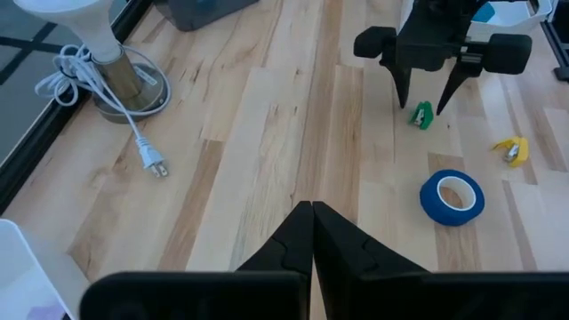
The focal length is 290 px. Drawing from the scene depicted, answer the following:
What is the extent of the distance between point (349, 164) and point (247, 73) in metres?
0.21

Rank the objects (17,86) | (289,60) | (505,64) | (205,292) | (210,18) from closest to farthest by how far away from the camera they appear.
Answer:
1. (205,292)
2. (505,64)
3. (289,60)
4. (210,18)
5. (17,86)

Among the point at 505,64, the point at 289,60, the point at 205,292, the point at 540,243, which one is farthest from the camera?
the point at 289,60

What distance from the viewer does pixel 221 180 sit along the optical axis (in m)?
0.35

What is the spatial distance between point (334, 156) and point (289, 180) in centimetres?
6.8

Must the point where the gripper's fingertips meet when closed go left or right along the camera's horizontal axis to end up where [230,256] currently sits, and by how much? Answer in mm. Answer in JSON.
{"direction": "left", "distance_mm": 69}

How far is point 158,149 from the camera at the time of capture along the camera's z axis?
0.37 meters

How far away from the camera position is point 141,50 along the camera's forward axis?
47.2 cm

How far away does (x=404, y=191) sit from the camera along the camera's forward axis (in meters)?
0.35

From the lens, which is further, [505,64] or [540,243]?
[540,243]

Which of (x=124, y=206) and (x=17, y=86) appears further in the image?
(x=17, y=86)

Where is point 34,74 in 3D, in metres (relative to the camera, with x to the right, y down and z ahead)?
(-1.413, -0.497, 1.596)

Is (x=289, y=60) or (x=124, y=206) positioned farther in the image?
(x=289, y=60)

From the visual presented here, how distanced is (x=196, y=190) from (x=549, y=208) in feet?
1.38

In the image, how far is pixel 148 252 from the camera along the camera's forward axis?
307 mm

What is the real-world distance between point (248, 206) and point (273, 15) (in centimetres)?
37.4

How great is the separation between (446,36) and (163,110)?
359 mm

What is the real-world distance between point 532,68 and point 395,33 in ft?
0.92

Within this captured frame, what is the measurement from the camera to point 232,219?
1.074ft

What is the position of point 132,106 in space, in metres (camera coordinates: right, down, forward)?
(-0.208, -0.077, 0.389)

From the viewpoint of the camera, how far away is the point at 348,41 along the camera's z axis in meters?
0.49

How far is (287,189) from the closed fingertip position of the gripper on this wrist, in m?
0.24

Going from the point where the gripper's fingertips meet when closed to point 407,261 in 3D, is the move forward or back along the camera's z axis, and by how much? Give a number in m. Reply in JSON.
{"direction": "back", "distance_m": 0.047}

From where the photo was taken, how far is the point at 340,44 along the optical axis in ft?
1.59

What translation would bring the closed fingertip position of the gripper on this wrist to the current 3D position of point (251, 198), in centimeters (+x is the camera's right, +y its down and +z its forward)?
(-5.2, 2.3, 23.1)

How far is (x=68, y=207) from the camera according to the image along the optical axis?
0.33 meters

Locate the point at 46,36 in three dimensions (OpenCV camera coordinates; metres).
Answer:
(-1.483, -0.779, 1.762)
